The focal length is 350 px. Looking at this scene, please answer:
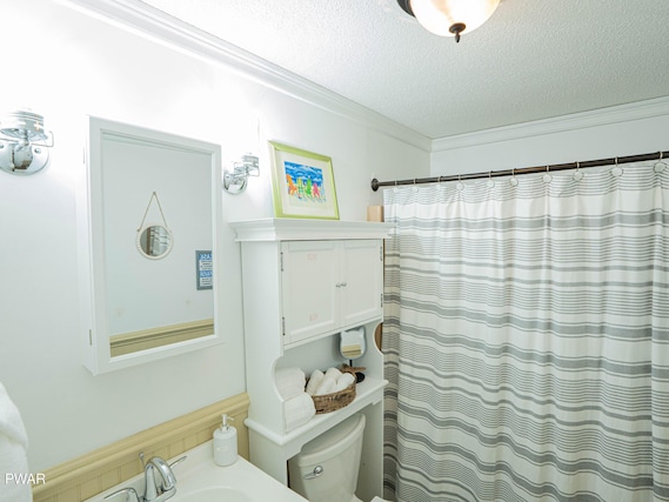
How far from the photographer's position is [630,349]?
147 centimetres

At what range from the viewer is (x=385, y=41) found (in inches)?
51.3

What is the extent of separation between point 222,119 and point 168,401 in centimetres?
109

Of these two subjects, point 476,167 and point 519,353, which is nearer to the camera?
point 519,353

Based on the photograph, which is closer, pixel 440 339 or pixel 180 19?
pixel 180 19

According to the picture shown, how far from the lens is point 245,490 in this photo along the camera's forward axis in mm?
1212

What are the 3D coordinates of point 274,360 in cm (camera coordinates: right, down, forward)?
(-23, 43, 137)

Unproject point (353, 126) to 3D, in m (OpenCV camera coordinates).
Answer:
(0.11, -0.72, 2.01)

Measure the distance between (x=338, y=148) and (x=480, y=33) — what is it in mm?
865

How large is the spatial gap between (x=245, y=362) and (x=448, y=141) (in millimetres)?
2108

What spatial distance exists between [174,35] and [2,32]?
1.54 ft

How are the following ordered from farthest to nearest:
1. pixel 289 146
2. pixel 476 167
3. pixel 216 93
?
1. pixel 476 167
2. pixel 289 146
3. pixel 216 93

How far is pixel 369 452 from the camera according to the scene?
195 cm

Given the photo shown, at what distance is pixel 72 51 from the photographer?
103cm

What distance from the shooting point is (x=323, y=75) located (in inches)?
62.4

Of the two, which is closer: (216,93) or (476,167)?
(216,93)

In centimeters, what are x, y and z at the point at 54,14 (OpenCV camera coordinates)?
(-80, -67, 99)

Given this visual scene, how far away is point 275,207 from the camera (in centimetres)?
152

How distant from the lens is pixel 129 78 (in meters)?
1.14

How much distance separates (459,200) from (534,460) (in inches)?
52.1

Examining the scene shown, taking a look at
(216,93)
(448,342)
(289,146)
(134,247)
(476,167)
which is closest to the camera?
(134,247)

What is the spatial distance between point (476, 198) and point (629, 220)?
626 millimetres

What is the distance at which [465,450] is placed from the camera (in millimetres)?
1885
